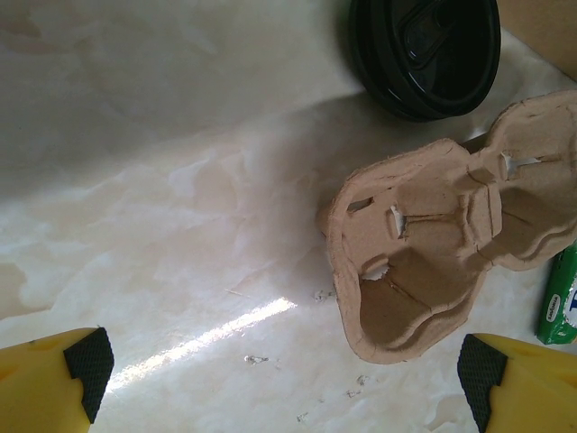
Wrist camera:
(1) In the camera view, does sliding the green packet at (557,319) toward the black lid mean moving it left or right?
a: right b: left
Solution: b: left
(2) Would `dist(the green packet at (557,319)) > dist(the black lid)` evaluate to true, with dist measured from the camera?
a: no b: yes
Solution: b: yes
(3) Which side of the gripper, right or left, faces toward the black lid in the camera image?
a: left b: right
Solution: b: right
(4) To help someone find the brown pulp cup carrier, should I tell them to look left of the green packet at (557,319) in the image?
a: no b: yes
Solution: b: yes
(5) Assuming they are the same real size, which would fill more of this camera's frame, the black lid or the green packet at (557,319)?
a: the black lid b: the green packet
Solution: a: the black lid
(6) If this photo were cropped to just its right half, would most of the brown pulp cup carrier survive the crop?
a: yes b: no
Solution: a: yes
